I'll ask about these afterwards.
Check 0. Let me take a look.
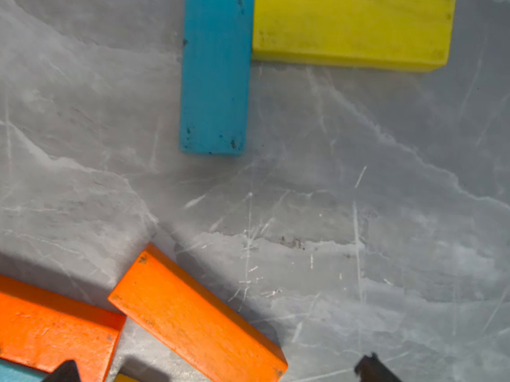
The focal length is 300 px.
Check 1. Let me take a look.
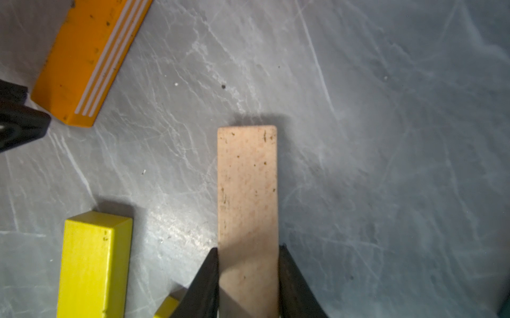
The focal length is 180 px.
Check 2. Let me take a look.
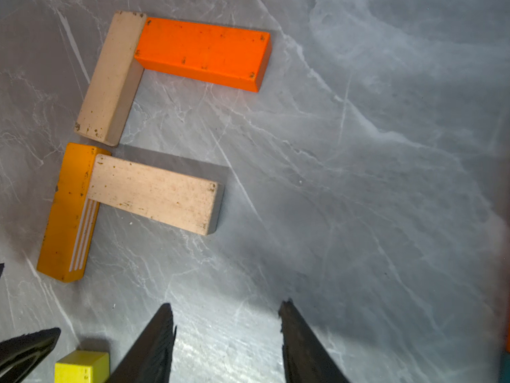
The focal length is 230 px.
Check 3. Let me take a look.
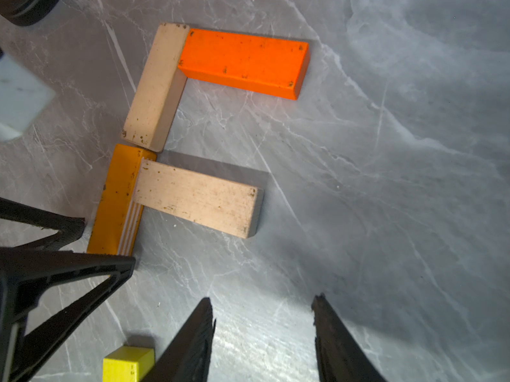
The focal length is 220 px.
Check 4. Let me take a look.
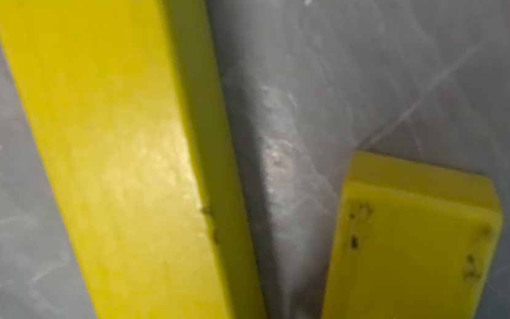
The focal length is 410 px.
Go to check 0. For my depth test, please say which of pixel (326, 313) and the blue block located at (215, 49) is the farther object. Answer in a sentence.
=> Out of pixel (326, 313) and the blue block located at (215, 49), the one further from the camera is pixel (326, 313).
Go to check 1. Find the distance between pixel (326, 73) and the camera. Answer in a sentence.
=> The camera sees pixel (326, 73) at a depth of 0.097m.
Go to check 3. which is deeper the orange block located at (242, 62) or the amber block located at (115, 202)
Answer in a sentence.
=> Between the orange block located at (242, 62) and the amber block located at (115, 202), the more distant from the lens is the amber block.
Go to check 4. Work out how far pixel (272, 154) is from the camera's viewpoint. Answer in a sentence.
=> The camera's distance to pixel (272, 154) comes out to 0.090m.
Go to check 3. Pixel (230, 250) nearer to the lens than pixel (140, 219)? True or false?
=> true
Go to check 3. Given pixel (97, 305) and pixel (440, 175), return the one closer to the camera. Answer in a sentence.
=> Pixel (97, 305) and pixel (440, 175) differ in depth, and the closer of them is pixel (440, 175).
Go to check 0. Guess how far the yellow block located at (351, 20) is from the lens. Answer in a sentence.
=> From where the picture was taken, the yellow block located at (351, 20) is about 0.141m away.
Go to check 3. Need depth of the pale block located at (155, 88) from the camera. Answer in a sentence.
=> The z-distance from the camera to the pale block located at (155, 88) is 0.160m.
